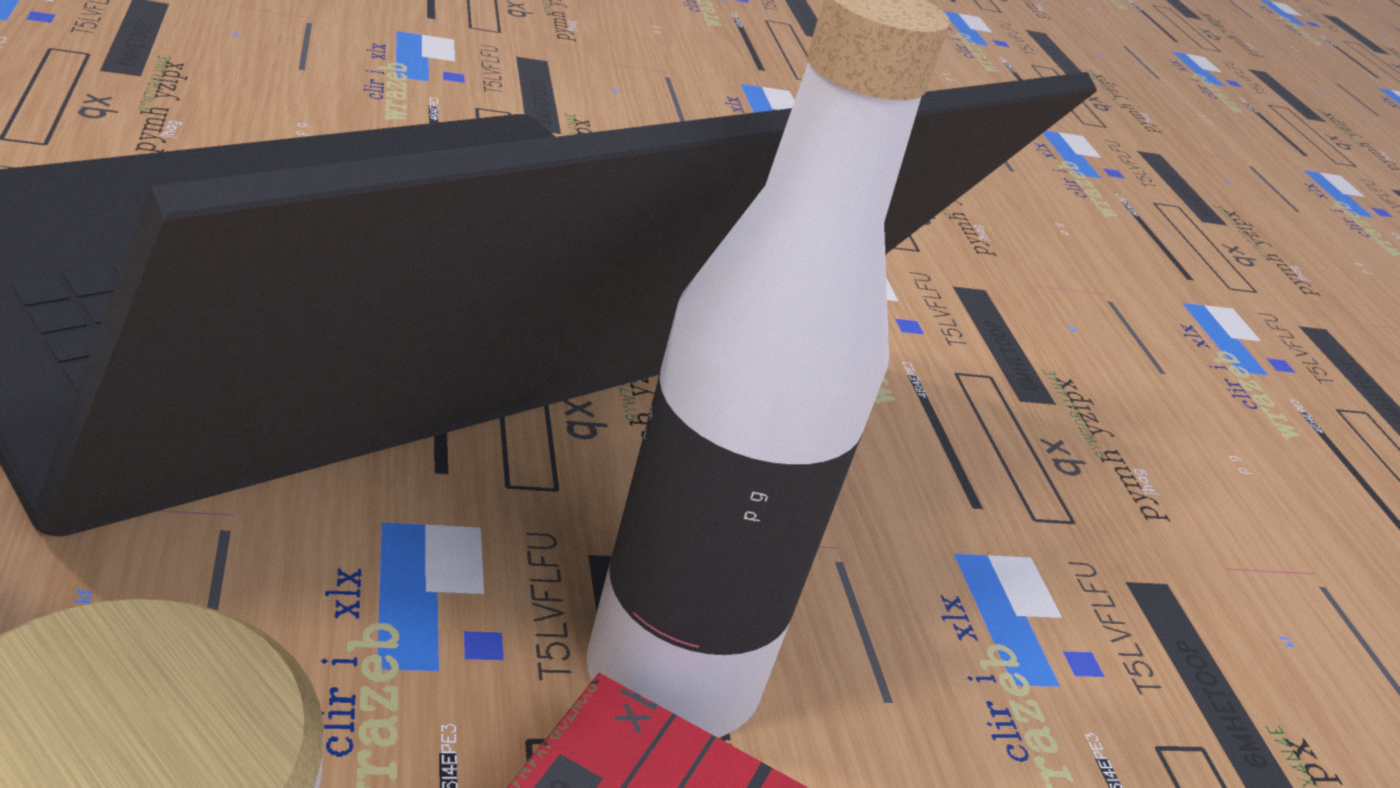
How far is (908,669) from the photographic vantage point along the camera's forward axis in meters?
0.465

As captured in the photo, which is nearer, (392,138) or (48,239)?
(48,239)

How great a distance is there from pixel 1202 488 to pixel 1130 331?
5.26 inches

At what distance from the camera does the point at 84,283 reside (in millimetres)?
513

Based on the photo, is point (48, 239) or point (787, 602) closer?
point (787, 602)

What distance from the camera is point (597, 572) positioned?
0.469 metres

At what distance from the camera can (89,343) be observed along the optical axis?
485mm

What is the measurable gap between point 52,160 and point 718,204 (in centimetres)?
36.7

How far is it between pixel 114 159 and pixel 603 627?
343mm

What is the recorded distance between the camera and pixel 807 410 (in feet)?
1.121

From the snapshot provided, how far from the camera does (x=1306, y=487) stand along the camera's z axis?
24.62 inches

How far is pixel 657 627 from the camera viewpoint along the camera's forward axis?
1.287 feet

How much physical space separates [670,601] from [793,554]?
3.9cm

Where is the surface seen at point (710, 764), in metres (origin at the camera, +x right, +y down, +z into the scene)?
(0.003, 0.106, 0.378)

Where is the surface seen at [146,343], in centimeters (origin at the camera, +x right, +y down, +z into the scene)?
(-13.2, -1.2, 31.5)

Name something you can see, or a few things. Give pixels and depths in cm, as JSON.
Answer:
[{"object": "laptop", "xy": [381, 285], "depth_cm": 34.4}]

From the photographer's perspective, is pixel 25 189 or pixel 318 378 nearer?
pixel 318 378

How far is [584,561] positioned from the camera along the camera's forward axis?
1.547 ft
